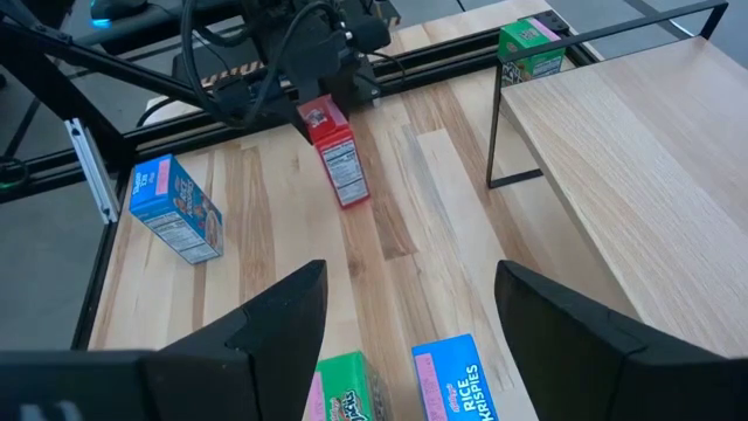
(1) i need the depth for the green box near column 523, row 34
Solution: Close to 44 centimeters.
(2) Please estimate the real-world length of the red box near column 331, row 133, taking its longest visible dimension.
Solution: It measures roughly 13 centimeters.
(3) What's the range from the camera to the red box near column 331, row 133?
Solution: Depth: 41 centimeters.
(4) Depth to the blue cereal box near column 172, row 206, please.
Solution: Roughly 40 centimeters from the viewpoint.
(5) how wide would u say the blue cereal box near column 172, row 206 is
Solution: 7 centimeters, roughly.
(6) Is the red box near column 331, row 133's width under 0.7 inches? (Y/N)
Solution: N.
